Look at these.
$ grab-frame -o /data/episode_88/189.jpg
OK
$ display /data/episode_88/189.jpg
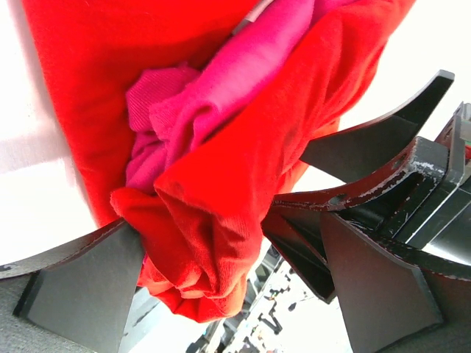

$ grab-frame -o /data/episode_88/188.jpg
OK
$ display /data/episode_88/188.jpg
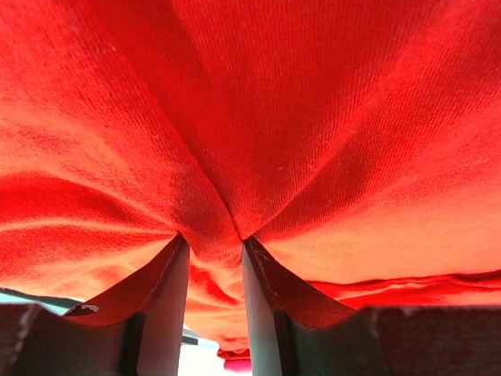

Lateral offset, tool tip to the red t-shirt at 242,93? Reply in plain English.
Roughly 0.3 inches right.
